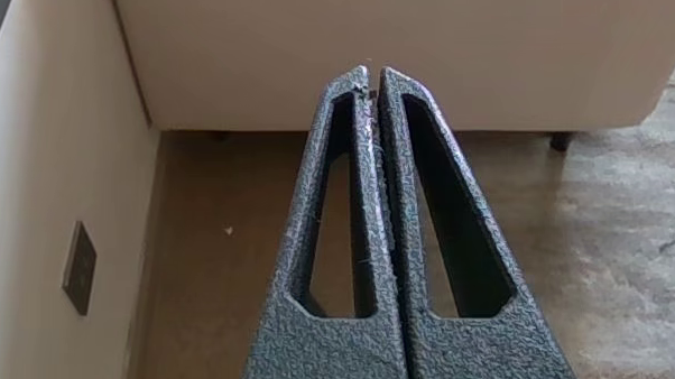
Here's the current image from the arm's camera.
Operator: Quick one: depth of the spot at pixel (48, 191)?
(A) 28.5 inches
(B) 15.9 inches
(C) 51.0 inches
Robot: A
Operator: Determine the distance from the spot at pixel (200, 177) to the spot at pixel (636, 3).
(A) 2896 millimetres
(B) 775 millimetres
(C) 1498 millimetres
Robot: B
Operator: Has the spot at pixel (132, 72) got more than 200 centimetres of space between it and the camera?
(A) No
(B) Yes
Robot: A
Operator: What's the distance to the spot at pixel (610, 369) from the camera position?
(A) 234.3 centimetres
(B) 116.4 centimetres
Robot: B
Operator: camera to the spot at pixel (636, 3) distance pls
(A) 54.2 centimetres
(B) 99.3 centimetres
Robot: B
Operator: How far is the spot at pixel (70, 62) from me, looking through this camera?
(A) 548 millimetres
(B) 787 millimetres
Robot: B
